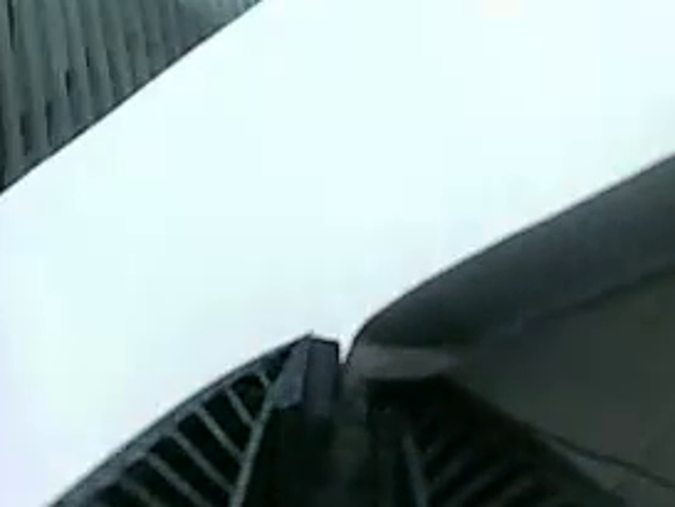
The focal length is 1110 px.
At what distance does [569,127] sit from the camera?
338 mm

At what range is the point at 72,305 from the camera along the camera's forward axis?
0.47 m

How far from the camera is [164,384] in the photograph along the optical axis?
0.43 m

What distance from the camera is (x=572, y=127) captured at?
0.34m

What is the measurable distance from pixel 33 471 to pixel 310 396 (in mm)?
371

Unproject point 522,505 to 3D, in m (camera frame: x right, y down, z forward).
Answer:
(0.017, 0.023, 0.101)

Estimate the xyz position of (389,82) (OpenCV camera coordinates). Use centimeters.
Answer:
(1.8, -6.0, 38.8)

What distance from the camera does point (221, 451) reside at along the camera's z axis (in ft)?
0.37

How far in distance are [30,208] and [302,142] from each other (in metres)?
0.16

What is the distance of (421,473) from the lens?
108 mm

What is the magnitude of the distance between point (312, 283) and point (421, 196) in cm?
5.1

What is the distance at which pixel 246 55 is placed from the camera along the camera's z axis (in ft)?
1.44

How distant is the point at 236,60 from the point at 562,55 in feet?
0.49

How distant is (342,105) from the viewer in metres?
0.40

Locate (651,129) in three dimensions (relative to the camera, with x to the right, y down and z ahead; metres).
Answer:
(0.092, -0.036, 0.321)

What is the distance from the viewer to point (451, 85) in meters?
0.37

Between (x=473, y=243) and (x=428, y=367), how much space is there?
0.22m

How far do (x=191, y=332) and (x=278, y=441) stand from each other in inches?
12.17
